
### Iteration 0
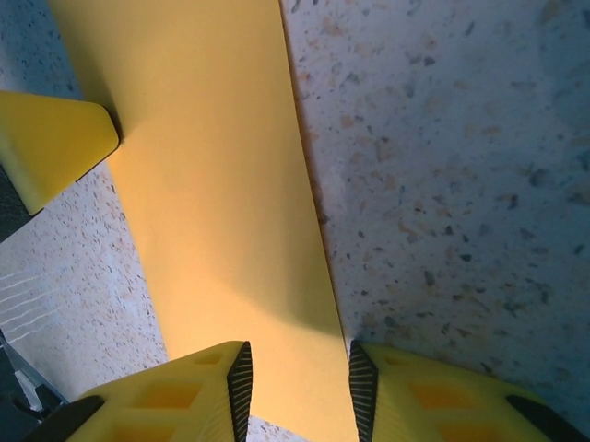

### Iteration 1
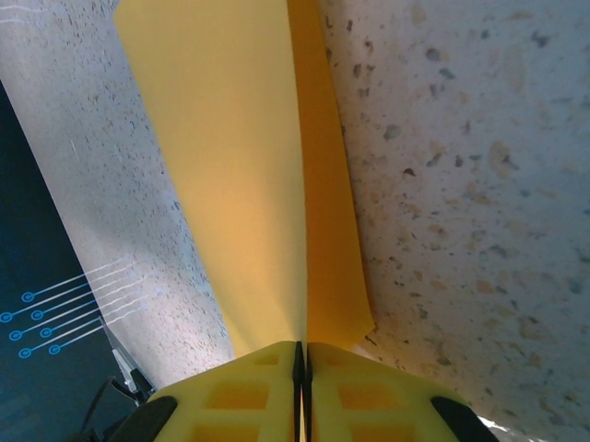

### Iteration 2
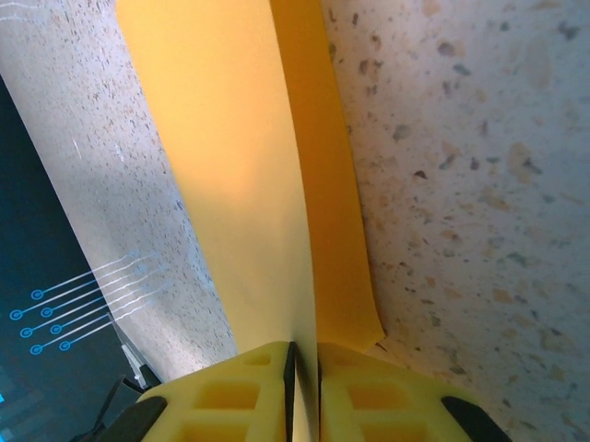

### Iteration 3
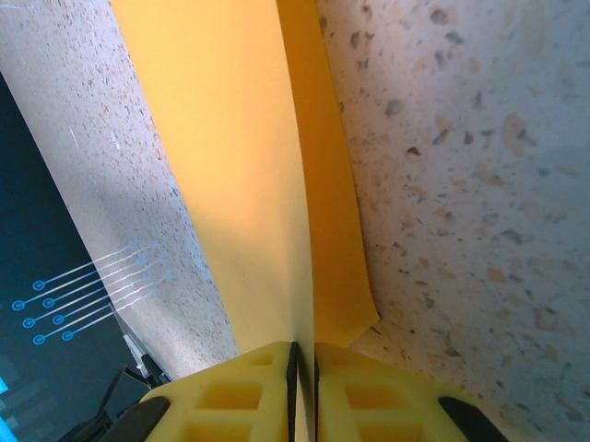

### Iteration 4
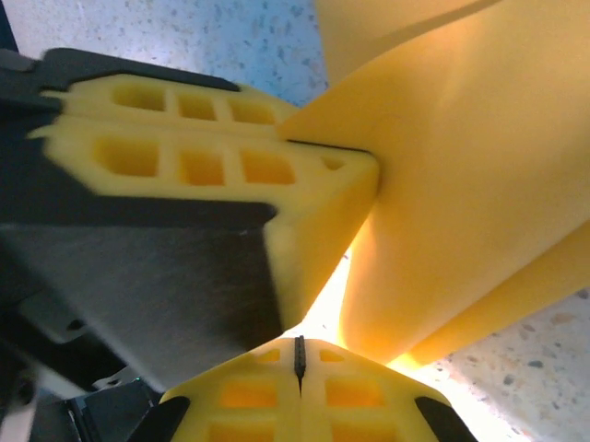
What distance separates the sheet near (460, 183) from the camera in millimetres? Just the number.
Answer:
68
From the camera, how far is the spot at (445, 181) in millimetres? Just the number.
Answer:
70
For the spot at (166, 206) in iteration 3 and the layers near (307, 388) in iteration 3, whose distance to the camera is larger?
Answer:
spot at (166, 206) in iteration 3
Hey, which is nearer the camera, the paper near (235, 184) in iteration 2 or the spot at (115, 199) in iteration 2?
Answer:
paper near (235, 184) in iteration 2
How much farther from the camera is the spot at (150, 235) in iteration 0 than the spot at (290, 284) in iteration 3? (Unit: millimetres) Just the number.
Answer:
37
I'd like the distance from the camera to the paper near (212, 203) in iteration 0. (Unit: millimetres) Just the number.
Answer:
108
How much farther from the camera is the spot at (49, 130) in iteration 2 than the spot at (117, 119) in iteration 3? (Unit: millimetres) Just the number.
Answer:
191
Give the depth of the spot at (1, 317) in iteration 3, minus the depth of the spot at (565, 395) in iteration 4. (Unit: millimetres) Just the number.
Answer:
532
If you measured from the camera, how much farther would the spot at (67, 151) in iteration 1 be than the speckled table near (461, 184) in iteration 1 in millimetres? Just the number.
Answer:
262
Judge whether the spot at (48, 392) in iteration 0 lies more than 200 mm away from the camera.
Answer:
yes
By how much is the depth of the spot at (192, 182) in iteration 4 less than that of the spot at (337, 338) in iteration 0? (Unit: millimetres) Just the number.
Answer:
30
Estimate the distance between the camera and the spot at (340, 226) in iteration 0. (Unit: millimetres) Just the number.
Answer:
82
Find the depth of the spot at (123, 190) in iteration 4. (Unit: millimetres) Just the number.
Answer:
50
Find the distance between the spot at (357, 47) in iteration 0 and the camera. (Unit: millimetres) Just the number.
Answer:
66
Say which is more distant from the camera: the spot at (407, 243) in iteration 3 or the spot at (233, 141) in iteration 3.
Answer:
spot at (233, 141) in iteration 3
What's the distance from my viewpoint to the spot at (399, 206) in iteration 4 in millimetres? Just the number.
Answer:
79
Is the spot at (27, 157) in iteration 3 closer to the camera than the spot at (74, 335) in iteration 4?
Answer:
no
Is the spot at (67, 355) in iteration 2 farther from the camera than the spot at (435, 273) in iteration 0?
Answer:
yes
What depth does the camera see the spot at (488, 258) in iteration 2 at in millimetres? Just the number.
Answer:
60
